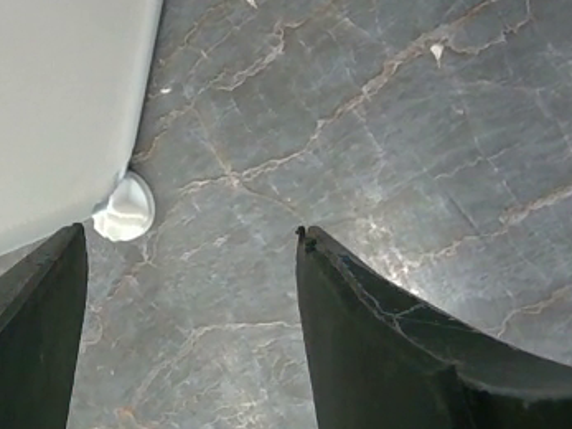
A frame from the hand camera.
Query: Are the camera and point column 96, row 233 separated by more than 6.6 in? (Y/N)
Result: Y
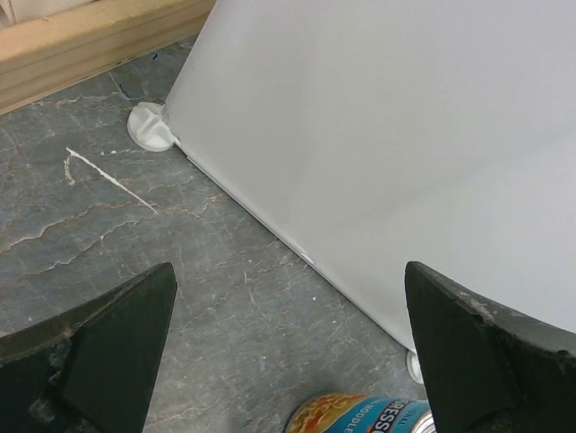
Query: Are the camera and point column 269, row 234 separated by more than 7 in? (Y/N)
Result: Y
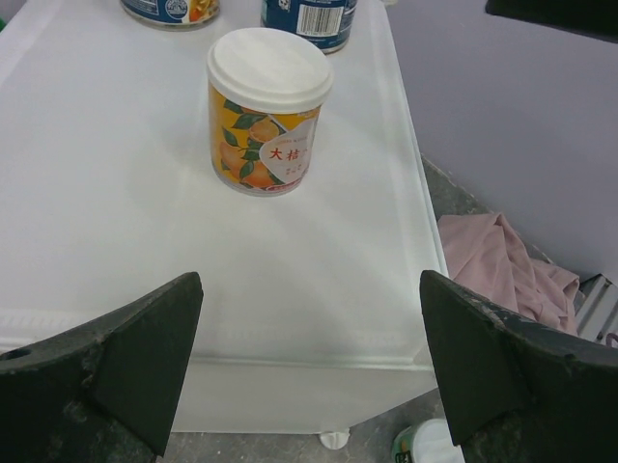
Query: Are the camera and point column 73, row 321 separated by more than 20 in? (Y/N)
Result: N
